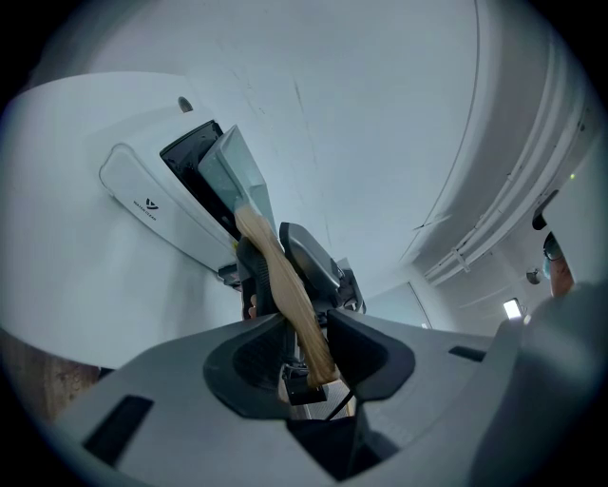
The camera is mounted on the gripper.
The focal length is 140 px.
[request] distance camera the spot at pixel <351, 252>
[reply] 128.9 centimetres
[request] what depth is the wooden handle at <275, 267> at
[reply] 9.7 centimetres
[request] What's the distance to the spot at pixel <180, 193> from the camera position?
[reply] 11.2 centimetres
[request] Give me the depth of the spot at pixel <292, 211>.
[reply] 76.8 centimetres
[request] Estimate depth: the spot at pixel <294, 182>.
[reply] 63.6 centimetres
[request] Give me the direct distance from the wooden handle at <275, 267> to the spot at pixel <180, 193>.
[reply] 12.3 centimetres
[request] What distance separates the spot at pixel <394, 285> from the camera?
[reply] 217.8 centimetres
